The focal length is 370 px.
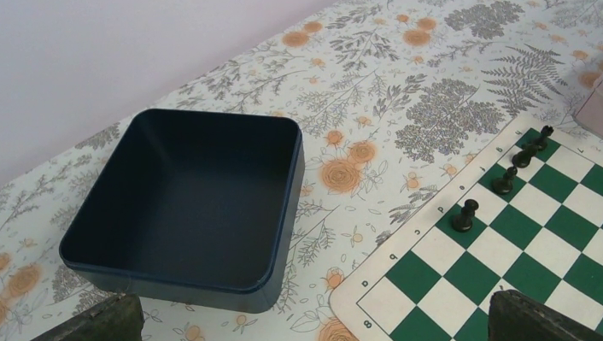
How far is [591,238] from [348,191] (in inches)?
9.16

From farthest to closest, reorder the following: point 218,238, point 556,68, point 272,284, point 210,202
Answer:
point 556,68 > point 210,202 > point 218,238 > point 272,284

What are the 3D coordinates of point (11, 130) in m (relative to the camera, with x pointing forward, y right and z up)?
(0.419, -0.328, 0.045)

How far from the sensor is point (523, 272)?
0.325m

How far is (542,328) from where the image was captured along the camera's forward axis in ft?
0.232

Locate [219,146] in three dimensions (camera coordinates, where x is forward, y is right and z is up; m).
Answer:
(0.423, -0.093, 0.027)

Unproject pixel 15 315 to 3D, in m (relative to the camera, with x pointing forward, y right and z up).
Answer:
(0.335, -0.262, -0.133)

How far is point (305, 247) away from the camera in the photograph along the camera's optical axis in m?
0.356

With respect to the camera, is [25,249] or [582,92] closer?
[25,249]

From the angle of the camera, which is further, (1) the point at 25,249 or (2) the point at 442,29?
(2) the point at 442,29

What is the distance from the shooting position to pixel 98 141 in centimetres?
46.3

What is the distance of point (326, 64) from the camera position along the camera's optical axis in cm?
52.6

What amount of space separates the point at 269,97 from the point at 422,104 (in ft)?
0.645

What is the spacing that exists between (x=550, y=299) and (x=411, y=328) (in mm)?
124

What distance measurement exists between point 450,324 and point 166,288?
23.6cm

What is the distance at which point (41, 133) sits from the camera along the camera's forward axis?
1.452ft

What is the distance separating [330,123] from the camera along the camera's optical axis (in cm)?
45.6

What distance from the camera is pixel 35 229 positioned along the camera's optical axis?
0.390 m

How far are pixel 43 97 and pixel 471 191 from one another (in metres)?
0.483

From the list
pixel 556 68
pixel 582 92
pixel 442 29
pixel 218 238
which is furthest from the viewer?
pixel 442 29

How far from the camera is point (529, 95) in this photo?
462mm

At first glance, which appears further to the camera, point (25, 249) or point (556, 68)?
point (556, 68)

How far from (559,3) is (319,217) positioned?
53.9cm
